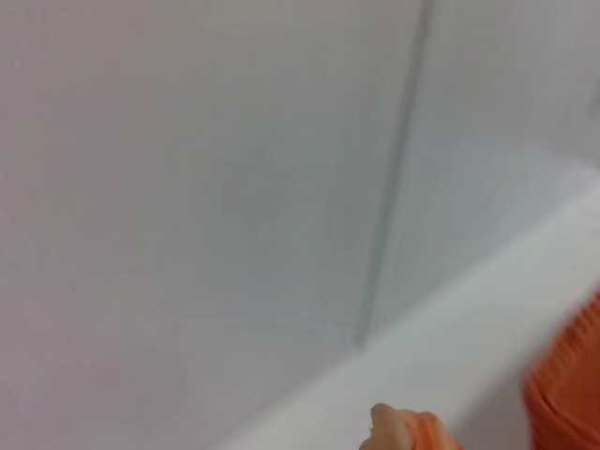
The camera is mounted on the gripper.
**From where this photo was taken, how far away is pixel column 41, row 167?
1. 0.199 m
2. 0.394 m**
1

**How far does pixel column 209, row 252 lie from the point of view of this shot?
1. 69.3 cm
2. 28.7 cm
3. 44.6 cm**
2

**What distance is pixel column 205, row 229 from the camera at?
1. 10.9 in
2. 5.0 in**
1

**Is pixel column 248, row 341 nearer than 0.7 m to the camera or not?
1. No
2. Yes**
2

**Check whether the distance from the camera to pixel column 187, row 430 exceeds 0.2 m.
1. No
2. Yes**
2

